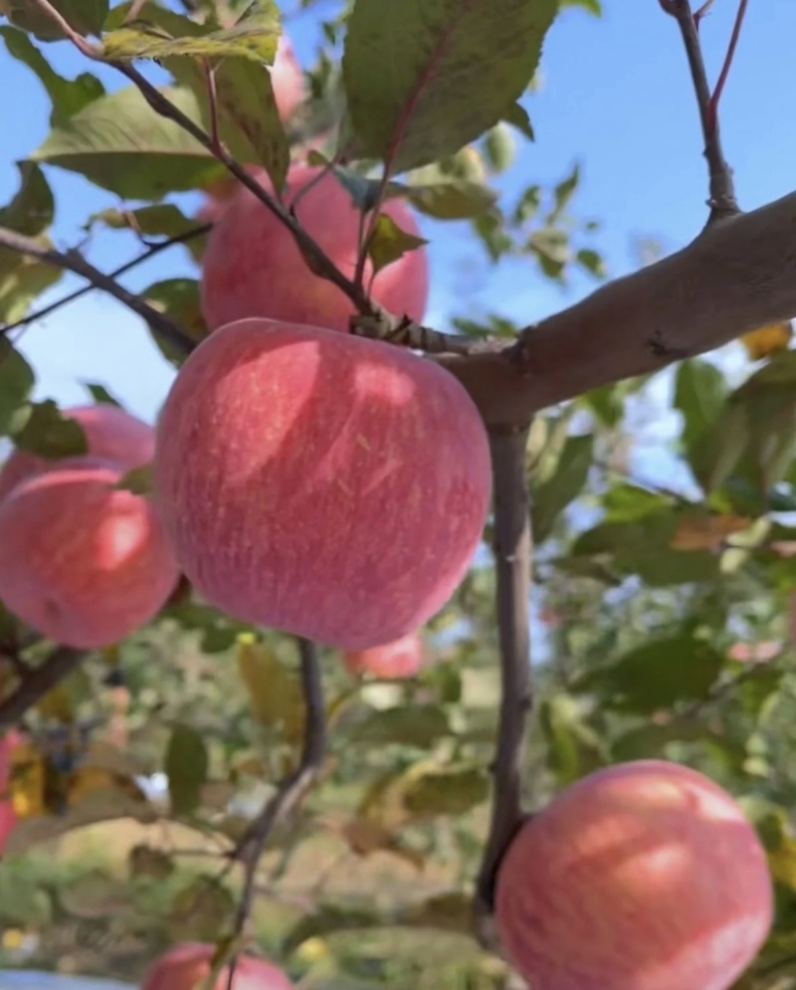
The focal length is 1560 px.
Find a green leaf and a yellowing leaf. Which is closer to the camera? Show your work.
Green leaf: at (131, 146), depth ≈ 46.9 cm
Yellowing leaf: at (271, 688), depth ≈ 66.3 cm
Depths: 46.9 < 66.3
Closer: green leaf
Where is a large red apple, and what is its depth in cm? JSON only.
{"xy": [319, 481], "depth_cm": 38.5}
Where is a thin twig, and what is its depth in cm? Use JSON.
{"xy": [511, 659], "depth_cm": 49.4}
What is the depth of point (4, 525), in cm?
54.2
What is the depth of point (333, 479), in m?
0.386
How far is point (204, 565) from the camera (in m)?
0.394
